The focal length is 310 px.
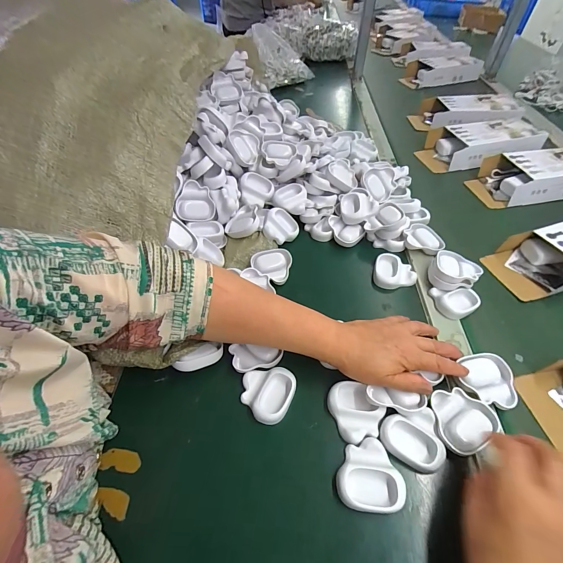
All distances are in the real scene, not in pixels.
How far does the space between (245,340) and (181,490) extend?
15.6cm

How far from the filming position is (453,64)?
95.2 cm

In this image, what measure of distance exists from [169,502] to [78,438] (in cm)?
11.1

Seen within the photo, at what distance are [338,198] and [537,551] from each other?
1.589 ft

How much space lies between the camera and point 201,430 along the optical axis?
339mm

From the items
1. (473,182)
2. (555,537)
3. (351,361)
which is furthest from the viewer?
(473,182)

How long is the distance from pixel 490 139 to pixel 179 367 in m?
0.734

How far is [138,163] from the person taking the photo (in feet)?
1.277

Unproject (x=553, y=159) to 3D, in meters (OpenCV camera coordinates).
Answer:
(0.512, -0.230, 0.575)

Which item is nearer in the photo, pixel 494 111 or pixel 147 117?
pixel 147 117

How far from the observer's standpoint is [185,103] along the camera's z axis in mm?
445

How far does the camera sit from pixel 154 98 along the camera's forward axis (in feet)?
1.367

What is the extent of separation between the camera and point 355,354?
33.1cm

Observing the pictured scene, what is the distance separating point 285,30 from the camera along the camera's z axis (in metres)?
1.062

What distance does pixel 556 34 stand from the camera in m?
1.825

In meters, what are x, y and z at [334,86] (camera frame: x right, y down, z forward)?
(0.169, -0.626, 0.982)

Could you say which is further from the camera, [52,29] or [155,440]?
[52,29]

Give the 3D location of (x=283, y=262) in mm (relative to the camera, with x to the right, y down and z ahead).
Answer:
(3, -30, 481)

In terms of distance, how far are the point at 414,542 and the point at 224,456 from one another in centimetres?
19.0

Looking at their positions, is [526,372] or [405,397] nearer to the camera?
[405,397]

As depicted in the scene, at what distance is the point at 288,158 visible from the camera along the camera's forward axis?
21.20 inches

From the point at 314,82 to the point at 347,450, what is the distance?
42.24 inches

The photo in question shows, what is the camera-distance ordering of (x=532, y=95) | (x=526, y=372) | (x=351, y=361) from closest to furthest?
(x=351, y=361)
(x=526, y=372)
(x=532, y=95)
